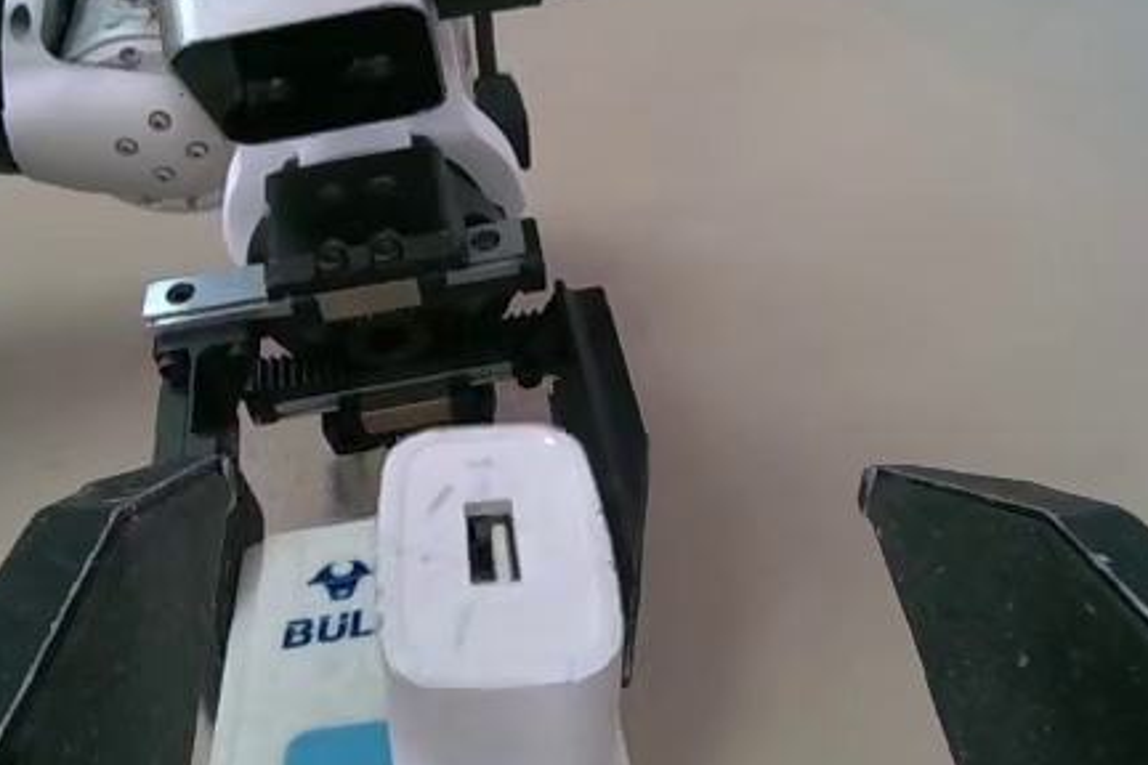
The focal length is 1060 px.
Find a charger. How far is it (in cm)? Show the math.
Location: (487, 694)
Opposite edges: (390, 709), (617, 684)
Size in the image = √((617 − 390)² + (709 − 684)²) = 228 px
Physical size ≈ 2.5 cm
Distance from the camera = focal length × physical size / size in the image = 1060 × 2.5 / 228 = 11.6 cm
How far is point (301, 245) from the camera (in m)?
0.19
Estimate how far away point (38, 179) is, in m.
0.29
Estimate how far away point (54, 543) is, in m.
0.07
